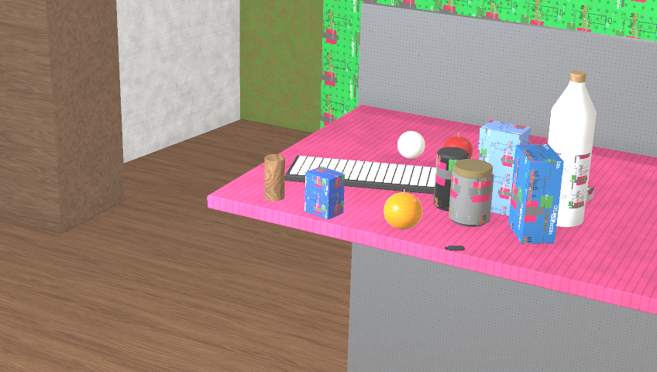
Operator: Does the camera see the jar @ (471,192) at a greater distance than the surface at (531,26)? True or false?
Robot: false
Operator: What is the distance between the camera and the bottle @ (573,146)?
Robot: approximately 2.16 meters
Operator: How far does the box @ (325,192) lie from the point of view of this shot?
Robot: approximately 2.21 meters
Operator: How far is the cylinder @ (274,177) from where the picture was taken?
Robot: approximately 2.29 meters
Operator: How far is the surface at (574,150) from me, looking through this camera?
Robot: approximately 2.17 meters
